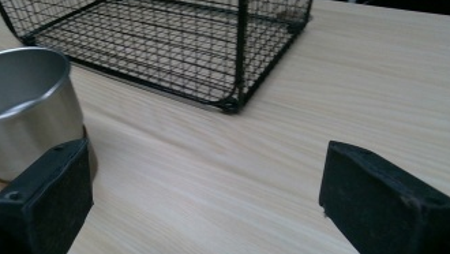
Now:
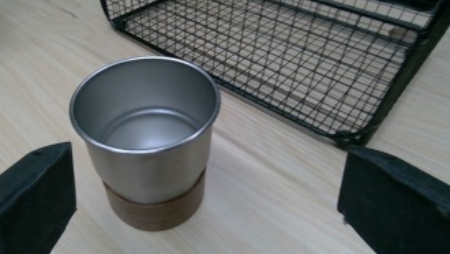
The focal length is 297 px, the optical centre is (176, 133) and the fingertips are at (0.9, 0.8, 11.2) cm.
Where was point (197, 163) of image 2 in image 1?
[61, 122]
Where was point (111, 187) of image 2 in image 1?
out of view
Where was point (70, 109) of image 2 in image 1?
out of view
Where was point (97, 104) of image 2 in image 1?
out of view
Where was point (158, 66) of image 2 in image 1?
[25, 56]
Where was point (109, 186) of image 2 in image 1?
out of view
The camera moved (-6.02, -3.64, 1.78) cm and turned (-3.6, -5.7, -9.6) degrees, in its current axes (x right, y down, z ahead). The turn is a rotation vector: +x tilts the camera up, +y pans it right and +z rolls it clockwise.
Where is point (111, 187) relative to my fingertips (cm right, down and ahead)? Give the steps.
In image 1: out of view, so can't triangulate
Estimated depth: about 17.3 cm
Right of the camera = (x - centre x) * depth / focal length = (111 - 176) * 17.3 / 297 = -3.8 cm
Down from the camera = (y - centre y) * depth / focal length = (187 - 133) * 17.3 / 297 = 3.1 cm
Offset = (right, down, depth) - fingertips = (-3.8, 3.1, 17.3) - (0.9, 0.8, 11.2) = (-4.7, 2.3, 6.1) cm
Between the fingers? no
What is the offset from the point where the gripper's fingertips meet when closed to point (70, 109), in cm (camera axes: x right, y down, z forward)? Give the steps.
In image 1: out of view, so can't triangulate
Estimated depth: about 15.2 cm
Right of the camera = (x - centre x) * depth / focal length = (70 - 176) * 15.2 / 297 = -5.4 cm
Down from the camera = (y - centre y) * depth / focal length = (109 - 133) * 15.2 / 297 = -1.2 cm
Offset = (right, down, depth) - fingertips = (-5.4, -1.2, 15.2) - (0.9, 0.8, 11.2) = (-6.3, -2.0, 4.0) cm
Between the fingers? no
